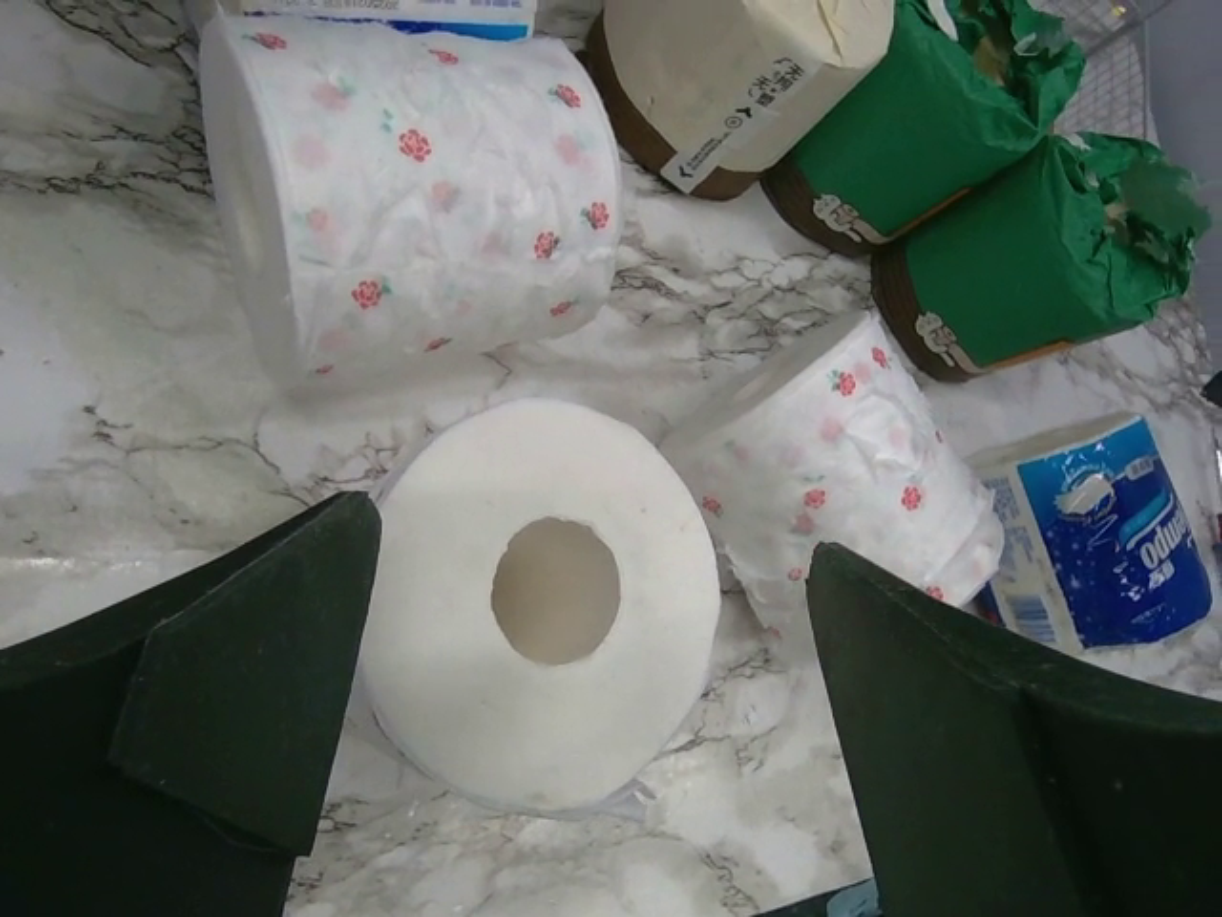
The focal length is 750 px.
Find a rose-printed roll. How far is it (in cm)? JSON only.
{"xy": [417, 186], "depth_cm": 22.1}
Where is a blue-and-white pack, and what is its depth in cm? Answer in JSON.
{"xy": [1100, 562], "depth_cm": 38.1}
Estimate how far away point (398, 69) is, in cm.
22.2
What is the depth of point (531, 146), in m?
0.239
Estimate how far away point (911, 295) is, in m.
0.452
